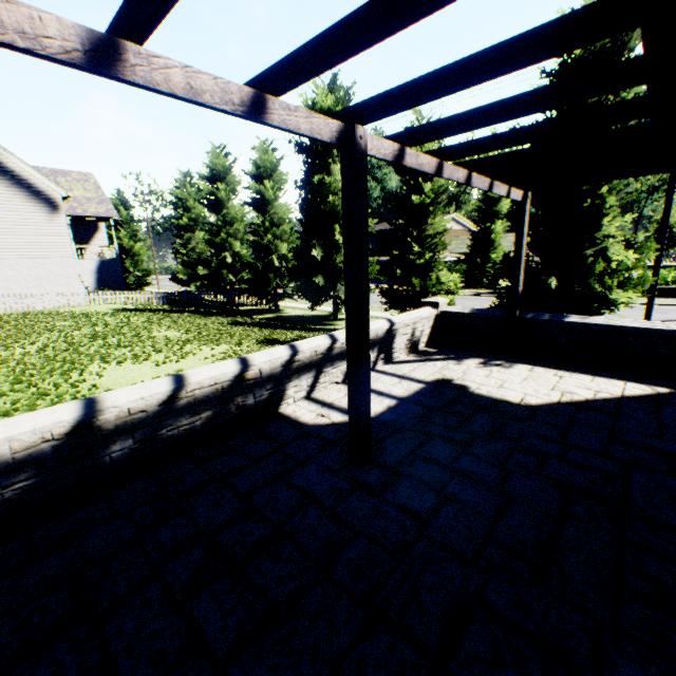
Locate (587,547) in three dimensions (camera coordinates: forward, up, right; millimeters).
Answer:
(2365, -1467, 1748)

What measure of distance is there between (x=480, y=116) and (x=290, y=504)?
3.60 m

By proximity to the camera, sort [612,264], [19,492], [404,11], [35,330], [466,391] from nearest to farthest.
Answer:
1. [404,11]
2. [19,492]
3. [466,391]
4. [612,264]
5. [35,330]

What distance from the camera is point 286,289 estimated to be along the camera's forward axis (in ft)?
73.1

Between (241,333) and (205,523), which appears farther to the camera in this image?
(241,333)

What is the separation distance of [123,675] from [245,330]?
1194 centimetres

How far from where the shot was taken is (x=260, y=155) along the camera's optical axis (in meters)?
19.6

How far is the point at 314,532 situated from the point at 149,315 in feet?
51.3

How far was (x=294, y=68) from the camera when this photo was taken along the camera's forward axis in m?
1.96

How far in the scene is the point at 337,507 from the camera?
2830 millimetres

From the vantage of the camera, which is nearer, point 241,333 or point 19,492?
point 19,492

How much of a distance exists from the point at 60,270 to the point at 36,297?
2752mm

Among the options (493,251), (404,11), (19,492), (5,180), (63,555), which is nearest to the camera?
(404,11)

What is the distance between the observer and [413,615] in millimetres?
1966

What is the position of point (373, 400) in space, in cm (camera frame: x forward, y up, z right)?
(488, -91, 51)

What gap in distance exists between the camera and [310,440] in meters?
3.87

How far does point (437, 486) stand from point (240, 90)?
3322mm

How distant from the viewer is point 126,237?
130 feet

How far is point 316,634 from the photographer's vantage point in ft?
6.18

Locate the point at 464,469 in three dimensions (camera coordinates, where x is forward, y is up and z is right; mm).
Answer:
(3264, -1270, 1219)

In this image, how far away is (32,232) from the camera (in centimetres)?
1797

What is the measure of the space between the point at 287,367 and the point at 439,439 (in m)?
2.18

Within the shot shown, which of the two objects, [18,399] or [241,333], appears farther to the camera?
[241,333]
